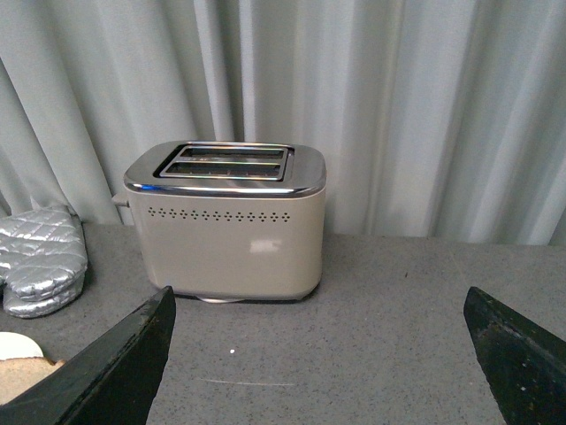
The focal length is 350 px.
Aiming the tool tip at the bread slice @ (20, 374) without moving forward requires 30 cm left and 27 cm down.
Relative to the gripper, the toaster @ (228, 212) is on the left.
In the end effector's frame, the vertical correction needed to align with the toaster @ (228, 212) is 13 cm down.
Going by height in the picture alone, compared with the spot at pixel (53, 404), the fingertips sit higher.
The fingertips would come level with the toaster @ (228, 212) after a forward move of 28 cm.
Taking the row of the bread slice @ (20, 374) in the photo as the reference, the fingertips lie above it.
